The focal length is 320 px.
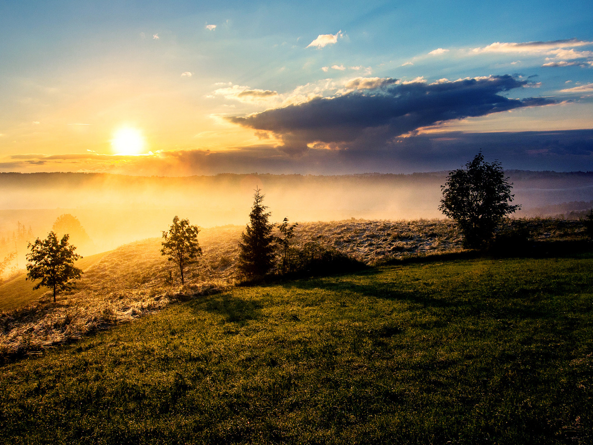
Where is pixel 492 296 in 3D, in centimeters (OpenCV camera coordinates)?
(1079, 411, 1667)

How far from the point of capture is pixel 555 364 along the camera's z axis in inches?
382

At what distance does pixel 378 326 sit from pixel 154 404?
29.8 ft

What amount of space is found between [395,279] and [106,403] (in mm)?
18385

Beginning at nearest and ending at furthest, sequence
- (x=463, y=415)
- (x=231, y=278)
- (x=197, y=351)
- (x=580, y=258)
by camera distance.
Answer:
(x=463, y=415)
(x=197, y=351)
(x=580, y=258)
(x=231, y=278)

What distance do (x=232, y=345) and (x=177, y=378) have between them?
9.09 feet

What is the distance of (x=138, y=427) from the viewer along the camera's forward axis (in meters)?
8.70

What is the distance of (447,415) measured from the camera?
314 inches

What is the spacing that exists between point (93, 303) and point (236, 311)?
16.1 m

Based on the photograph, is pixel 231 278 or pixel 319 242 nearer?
pixel 231 278

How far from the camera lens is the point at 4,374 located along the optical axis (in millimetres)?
12176

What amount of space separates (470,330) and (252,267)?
20.8 m

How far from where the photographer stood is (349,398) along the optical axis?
9.09 metres

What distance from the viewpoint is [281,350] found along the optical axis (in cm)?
1263

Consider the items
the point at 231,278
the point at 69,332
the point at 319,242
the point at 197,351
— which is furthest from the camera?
the point at 319,242

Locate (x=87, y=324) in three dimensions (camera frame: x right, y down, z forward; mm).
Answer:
(-11172, 5505, 17712)

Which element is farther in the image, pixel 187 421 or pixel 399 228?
pixel 399 228

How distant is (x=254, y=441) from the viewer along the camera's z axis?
7.78 metres

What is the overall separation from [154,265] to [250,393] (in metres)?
41.1

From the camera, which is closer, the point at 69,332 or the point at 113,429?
the point at 113,429

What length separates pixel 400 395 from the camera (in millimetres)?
9026

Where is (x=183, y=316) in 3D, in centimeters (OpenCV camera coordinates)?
(-650, 548, 1876)

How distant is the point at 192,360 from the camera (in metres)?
12.6
